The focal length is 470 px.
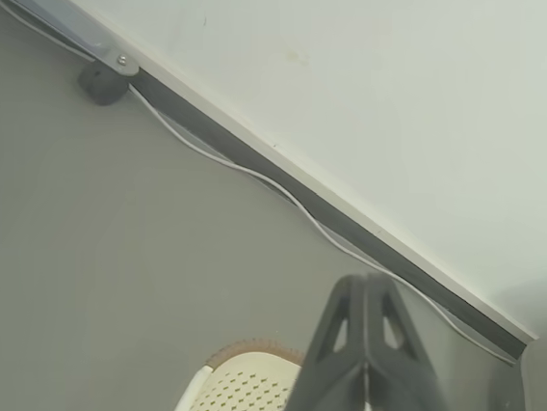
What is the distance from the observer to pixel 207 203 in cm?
73.6

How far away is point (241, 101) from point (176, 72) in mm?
102

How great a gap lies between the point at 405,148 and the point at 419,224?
0.482ft

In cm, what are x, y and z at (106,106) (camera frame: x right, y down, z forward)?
(-23.5, -14.1, 76.1)

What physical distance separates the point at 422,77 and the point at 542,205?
0.911ft

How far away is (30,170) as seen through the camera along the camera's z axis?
63.3 cm

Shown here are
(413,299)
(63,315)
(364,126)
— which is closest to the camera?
(63,315)

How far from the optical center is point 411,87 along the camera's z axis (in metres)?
0.647

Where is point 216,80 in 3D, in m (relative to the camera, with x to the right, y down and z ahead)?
(-0.080, -0.186, 0.758)

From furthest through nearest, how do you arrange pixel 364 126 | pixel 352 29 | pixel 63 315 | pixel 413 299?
pixel 413 299 > pixel 364 126 > pixel 352 29 > pixel 63 315

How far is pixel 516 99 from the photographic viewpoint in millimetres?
599

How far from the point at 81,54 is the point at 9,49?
89 millimetres

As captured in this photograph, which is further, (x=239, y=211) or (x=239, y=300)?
(x=239, y=211)

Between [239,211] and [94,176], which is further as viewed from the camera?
[239,211]

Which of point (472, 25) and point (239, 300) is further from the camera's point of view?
point (239, 300)

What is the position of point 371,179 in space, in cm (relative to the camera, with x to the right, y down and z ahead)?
(16.0, -4.3, 75.9)

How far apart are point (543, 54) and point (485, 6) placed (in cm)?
9.6

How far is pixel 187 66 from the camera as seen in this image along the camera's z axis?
760mm

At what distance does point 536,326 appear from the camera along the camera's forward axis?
0.814m

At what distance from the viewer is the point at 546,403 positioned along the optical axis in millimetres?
587

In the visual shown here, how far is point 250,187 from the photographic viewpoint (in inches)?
31.39

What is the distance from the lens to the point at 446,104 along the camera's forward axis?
0.640 metres

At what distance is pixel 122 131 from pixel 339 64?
0.327 m
